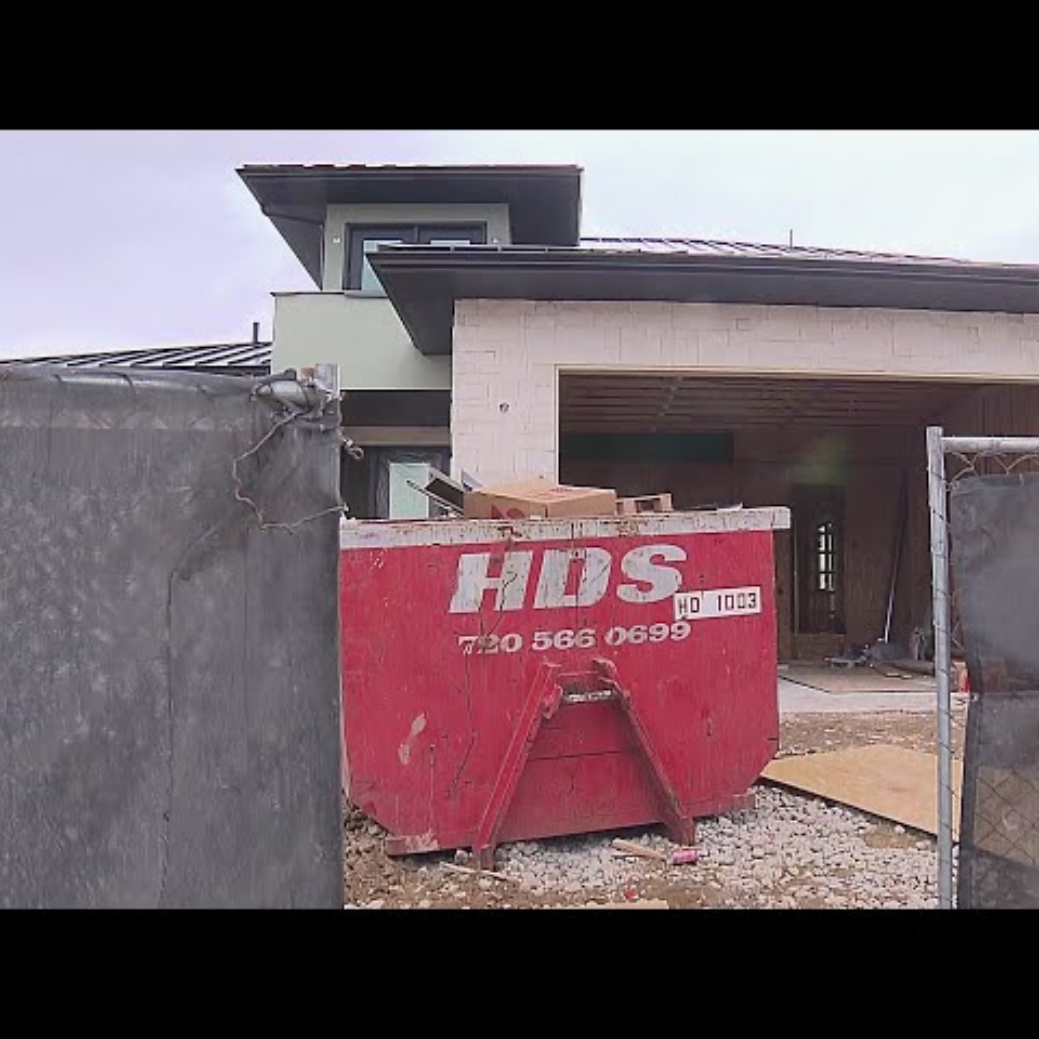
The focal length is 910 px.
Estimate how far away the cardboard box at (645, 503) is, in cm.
525.0
